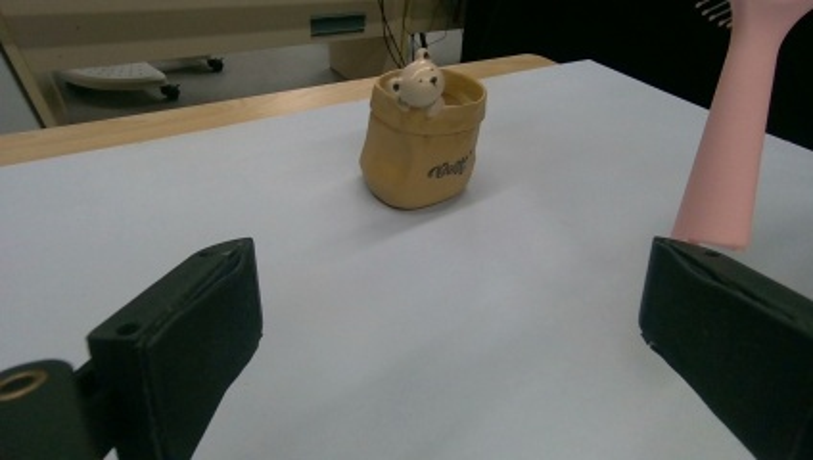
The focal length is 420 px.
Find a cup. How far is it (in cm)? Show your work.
Pixel: (422, 144)
Edges: (405, 210), (437, 66)
Apparent span = √((437 − 405)² + (210 − 66)²) = 148 px
Actual span ≈ 9.9 cm
Distance from the camera = focal length × actual span ÷ apparent span = 420 × 9.9 ÷ 148 = 28.1 cm
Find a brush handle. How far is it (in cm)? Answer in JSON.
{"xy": [727, 144], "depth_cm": 18.6}
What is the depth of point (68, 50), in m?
1.089
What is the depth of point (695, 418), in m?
0.198
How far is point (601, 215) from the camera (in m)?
0.320
